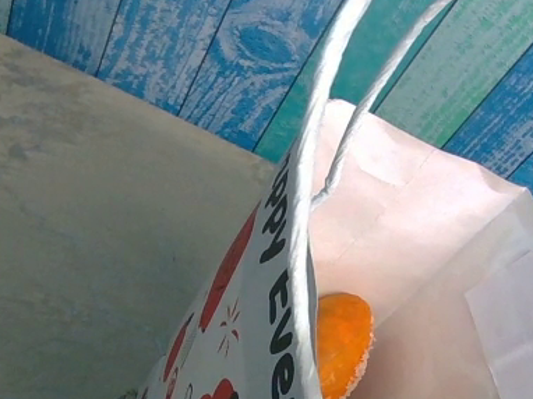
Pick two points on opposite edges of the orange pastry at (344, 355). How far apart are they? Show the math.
True size ≈ 5.6 cm
Edge pixels: (344, 293), (344, 398)
Size in pixels = 398 − 293 = 105 px
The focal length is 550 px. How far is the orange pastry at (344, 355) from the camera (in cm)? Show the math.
Depth = focal length × true size / size in pixels = 550 × 5.6 / 105 = 29.3 cm
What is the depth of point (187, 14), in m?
0.540
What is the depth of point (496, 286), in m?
0.254
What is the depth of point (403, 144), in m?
0.227
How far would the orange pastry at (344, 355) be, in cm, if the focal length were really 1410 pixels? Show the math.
Depth = focal length × true size / size in pixels = 1410 × 5.6 / 105 = 75.2 cm
